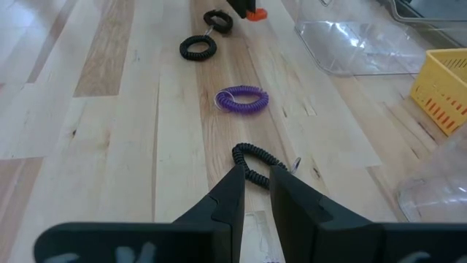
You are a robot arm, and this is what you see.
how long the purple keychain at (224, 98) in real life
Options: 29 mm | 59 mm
59 mm
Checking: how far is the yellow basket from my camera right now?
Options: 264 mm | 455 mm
264 mm
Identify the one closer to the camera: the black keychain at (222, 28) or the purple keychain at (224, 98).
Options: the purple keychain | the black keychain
the purple keychain
